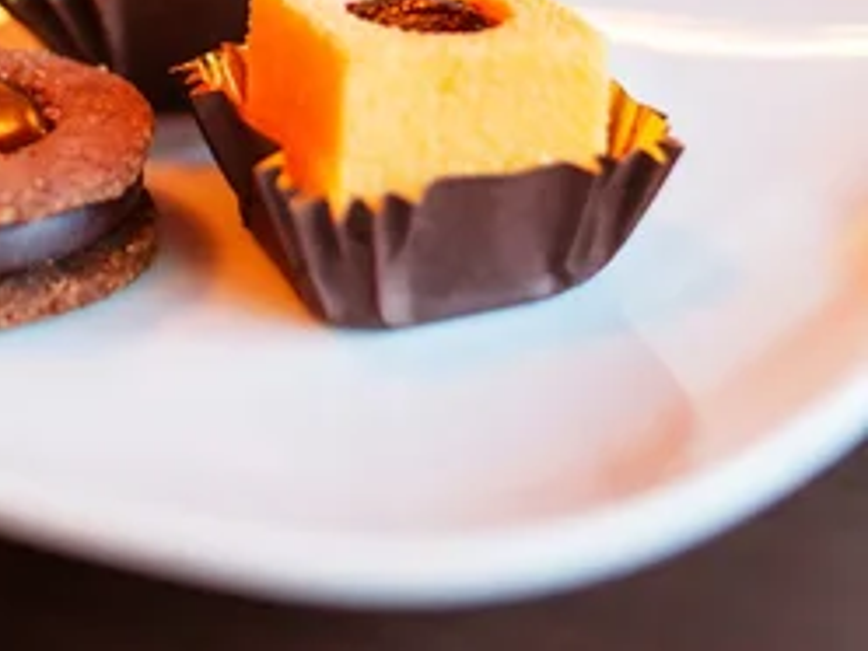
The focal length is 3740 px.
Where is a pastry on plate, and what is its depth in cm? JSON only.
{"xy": [425, 138], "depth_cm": 42.0}
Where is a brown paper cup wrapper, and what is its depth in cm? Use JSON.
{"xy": [442, 222], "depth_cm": 41.9}
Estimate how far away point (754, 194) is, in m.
0.45
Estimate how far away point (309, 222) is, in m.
0.42
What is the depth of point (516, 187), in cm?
41.9
